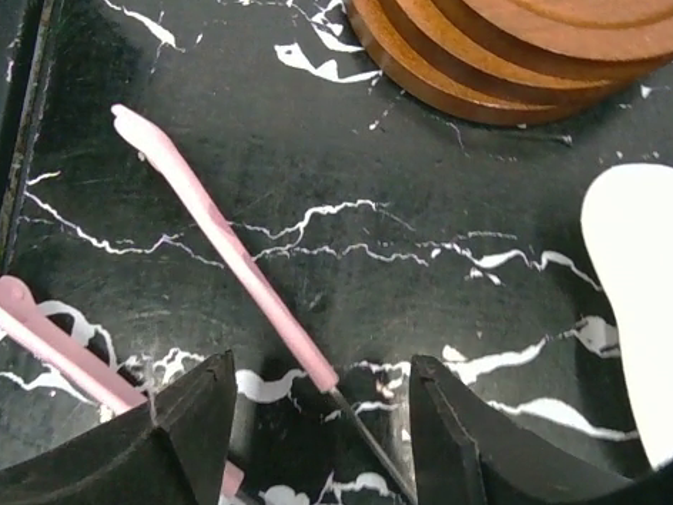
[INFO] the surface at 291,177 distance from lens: 19.6 cm
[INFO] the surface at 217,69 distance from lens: 20.2 cm
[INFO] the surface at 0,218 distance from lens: 19.0 cm
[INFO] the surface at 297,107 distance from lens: 20.1 cm
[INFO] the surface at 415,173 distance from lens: 19.8 cm
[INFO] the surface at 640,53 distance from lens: 16.9 cm
